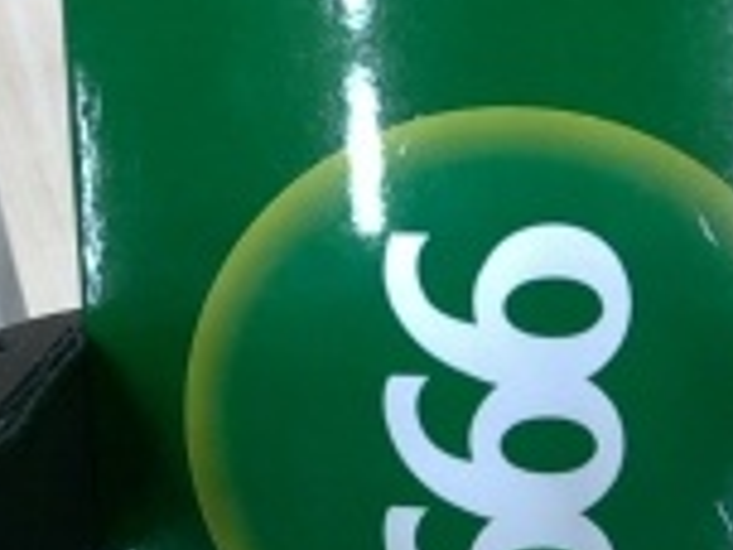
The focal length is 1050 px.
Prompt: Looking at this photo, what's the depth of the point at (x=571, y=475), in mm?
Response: The point at (x=571, y=475) sits about 83 millimeters away.

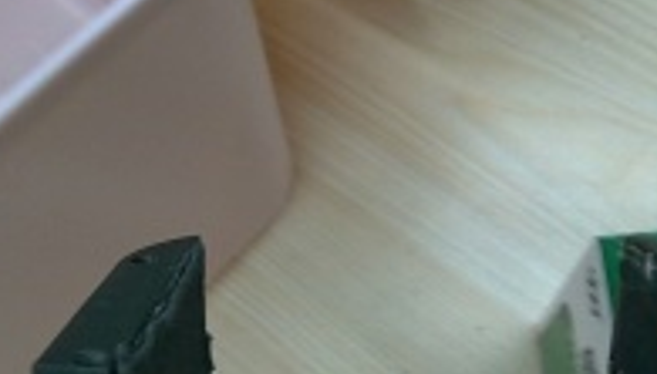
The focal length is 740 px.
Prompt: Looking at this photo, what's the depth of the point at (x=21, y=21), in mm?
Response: The point at (x=21, y=21) sits about 294 millimeters away.

